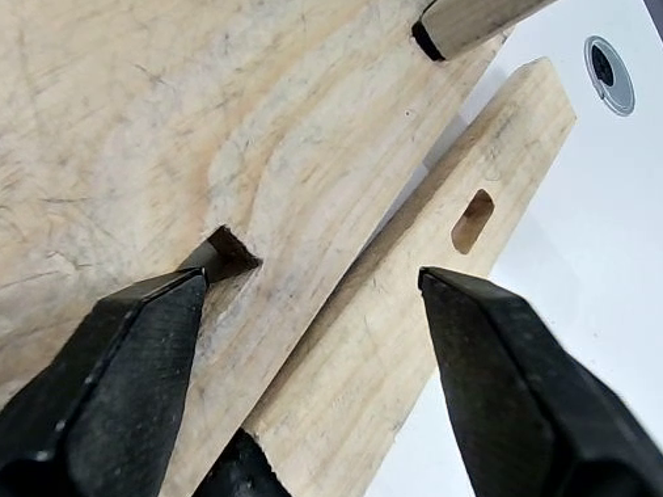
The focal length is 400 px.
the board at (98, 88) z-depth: 95 mm.
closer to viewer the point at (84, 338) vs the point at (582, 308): The point at (84, 338).
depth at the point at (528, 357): 62 mm.
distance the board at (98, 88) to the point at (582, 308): 238 mm.
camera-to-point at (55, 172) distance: 87 mm.
